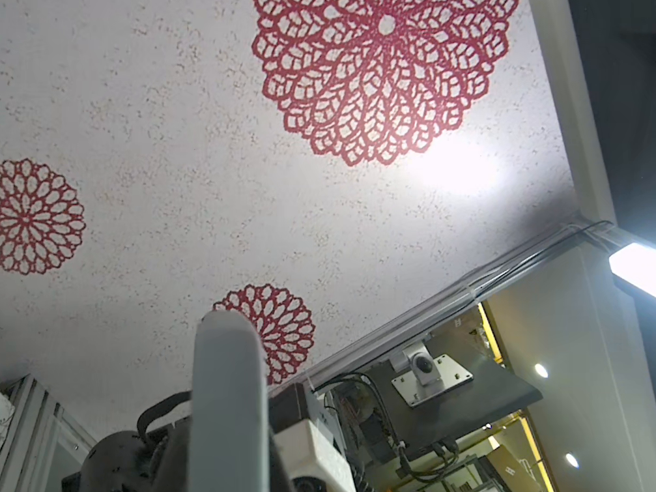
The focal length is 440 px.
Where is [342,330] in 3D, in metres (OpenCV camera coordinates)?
(0.015, 0.139, 0.832)

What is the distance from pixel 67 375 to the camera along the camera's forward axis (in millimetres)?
679

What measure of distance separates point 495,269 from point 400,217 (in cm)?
20.9

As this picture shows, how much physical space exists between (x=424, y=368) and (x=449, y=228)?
238 mm

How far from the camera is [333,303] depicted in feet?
2.627

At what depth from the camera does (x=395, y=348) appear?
0.835 m

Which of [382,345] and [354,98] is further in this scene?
[382,345]

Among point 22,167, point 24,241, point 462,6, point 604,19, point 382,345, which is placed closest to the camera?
point 22,167

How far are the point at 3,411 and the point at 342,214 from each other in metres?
0.581

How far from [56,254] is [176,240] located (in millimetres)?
181

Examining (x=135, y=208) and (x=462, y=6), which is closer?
(x=135, y=208)

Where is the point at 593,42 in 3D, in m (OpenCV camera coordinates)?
(1.249, -0.948, 2.442)

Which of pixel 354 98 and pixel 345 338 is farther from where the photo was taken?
pixel 345 338

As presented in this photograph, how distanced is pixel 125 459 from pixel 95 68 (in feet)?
1.499

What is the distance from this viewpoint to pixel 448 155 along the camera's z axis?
0.751 metres

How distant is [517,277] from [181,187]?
0.609 meters

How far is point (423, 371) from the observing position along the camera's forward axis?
0.861 m

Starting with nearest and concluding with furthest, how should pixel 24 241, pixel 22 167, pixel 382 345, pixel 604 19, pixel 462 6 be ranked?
pixel 22 167 → pixel 24 241 → pixel 462 6 → pixel 382 345 → pixel 604 19

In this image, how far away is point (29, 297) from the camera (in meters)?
0.601

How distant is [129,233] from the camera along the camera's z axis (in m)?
0.617

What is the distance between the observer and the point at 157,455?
0.902 feet

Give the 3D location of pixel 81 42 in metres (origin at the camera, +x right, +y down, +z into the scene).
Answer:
(-0.314, -0.245, 0.488)

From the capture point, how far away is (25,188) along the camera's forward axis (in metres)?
0.535
